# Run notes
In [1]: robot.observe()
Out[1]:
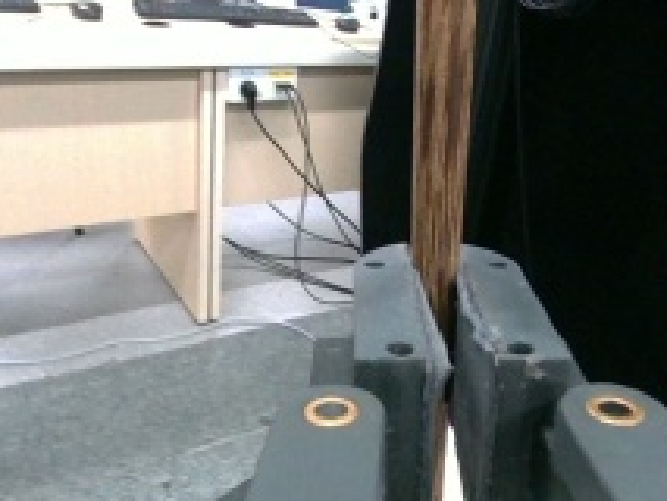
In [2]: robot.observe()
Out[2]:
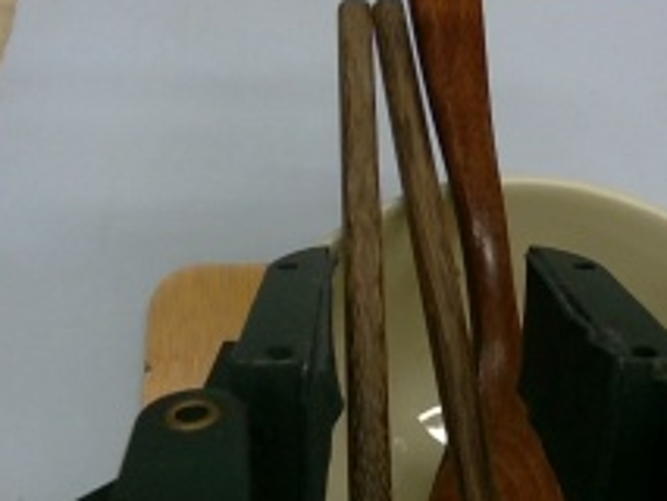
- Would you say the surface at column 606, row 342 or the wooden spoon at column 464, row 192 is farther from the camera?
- Comparing the surface at column 606, row 342 with the wooden spoon at column 464, row 192, the object at greater depth is the wooden spoon at column 464, row 192.
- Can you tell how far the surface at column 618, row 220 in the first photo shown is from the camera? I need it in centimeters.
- Looking through the camera, the surface at column 618, row 220 in the first photo shown is about 128 cm away.
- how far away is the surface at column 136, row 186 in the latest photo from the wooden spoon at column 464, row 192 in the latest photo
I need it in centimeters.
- The real-world distance between the wooden spoon at column 464, row 192 in the latest photo and the surface at column 136, row 186 in the latest photo is approximately 12 cm.
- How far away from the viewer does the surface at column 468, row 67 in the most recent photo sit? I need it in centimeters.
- The range from the camera to the surface at column 468, row 67 in the most recent photo is 13 cm.
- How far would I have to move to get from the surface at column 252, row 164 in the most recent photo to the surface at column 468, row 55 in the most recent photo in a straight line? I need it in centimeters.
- Between the surface at column 252, row 164 in the most recent photo and the surface at column 468, row 55 in the most recent photo, the distance is 10 cm.
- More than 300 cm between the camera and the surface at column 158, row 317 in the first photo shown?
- no
